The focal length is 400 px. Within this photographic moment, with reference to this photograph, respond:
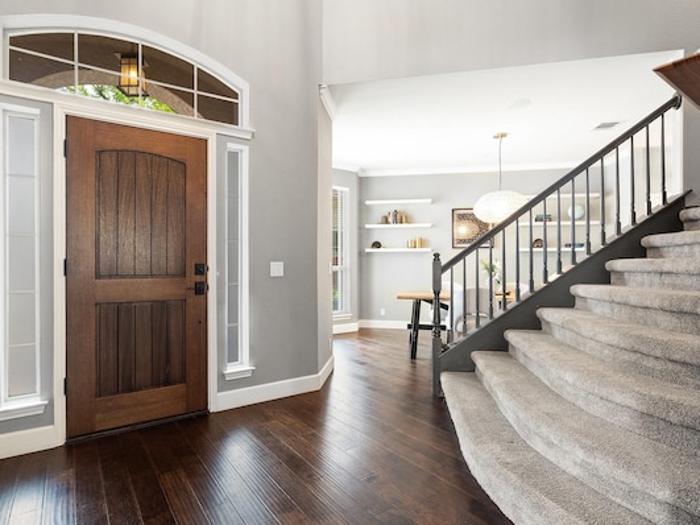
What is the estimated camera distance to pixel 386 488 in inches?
79.6

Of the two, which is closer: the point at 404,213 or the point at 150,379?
the point at 150,379

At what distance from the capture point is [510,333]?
3155mm

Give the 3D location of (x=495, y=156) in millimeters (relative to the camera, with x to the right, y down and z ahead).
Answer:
(2339, -1725, 6708)

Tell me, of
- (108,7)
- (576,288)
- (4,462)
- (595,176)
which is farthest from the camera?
(595,176)

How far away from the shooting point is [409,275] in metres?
7.45

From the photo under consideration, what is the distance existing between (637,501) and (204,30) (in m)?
3.70

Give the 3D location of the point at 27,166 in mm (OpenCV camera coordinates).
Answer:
(-1985, -586, 2335)

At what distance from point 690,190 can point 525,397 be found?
275 cm

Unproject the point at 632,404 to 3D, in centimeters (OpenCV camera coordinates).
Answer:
(113, 57, 168)

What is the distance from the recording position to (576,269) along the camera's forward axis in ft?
10.7

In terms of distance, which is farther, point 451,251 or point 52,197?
point 451,251

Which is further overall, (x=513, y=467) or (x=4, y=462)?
(x=4, y=462)

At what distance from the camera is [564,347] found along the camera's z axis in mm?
2540

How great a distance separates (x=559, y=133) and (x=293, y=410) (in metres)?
5.04

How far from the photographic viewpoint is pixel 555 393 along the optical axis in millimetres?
2208

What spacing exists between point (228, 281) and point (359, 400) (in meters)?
1.47

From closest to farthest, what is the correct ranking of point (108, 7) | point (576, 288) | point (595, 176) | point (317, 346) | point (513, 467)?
point (513, 467), point (108, 7), point (576, 288), point (317, 346), point (595, 176)

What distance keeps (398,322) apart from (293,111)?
4730 mm

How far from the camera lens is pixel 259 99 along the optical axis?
3.32 meters

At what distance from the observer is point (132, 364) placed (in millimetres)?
2683

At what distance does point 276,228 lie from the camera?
340cm

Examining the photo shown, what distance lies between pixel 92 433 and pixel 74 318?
0.77 m
